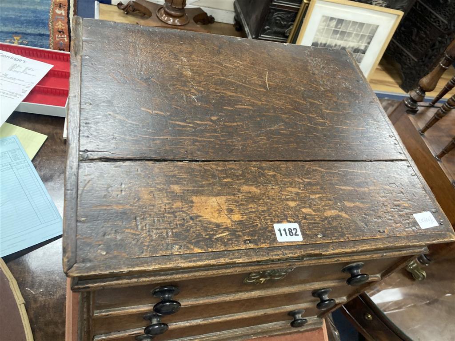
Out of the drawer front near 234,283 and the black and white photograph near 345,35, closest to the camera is the drawer front.
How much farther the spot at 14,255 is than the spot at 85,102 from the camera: 16 cm.
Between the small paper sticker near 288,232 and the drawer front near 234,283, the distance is 13 cm.
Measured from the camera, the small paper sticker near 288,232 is 72 cm away.
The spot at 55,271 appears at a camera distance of 91 cm.
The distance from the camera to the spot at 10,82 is 103 cm.
